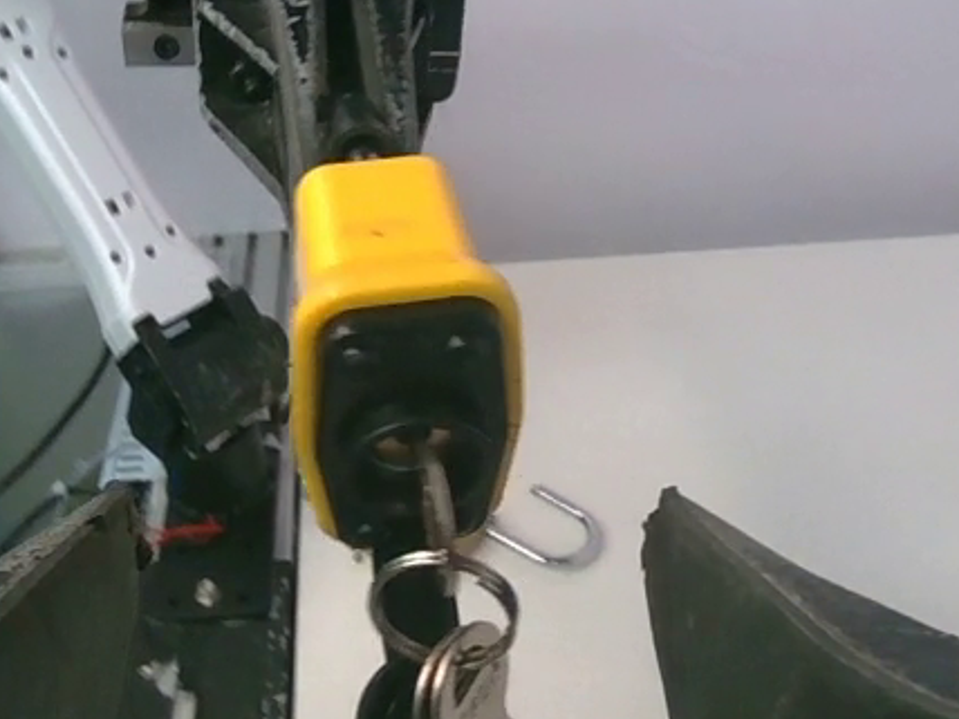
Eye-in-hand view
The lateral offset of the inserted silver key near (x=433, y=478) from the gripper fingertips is 0.5 cm to the right.
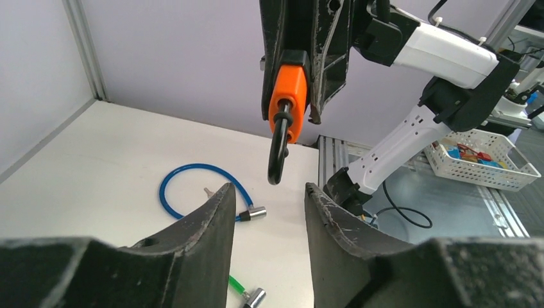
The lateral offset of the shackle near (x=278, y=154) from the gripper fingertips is 0.4 cm to the right.
